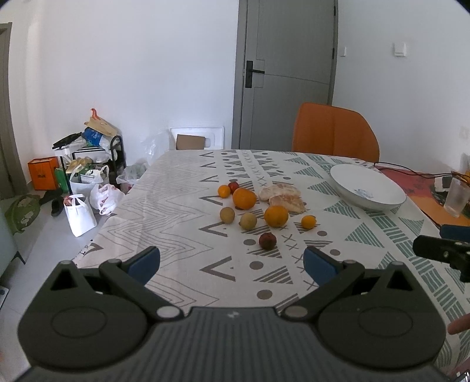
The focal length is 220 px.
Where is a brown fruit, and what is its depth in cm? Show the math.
Position in the image: (268, 240)
Endpoints: (258, 241), (276, 241)
Size in pixels = 276 - 258 = 18 px
Actual size ~ 2.6 cm
Distance from the camera = focal length * actual size / size in pixels = 220 * 2.6 / 18 = 31.8 cm
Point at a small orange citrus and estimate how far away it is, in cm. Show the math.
Position in the image: (243, 198)
Endpoints: (232, 194), (255, 203)
Size in pixels = sqrt((255 - 232)**2 + (203 - 194)**2) = 25 px
Actual size ~ 4.3 cm
Distance from the camera = focal length * actual size / size in pixels = 220 * 4.3 / 25 = 37.8 cm
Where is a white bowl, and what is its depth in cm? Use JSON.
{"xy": [366, 187], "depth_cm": 49.0}
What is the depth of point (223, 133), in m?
1.82
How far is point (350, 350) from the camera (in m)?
0.04
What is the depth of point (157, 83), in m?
1.58
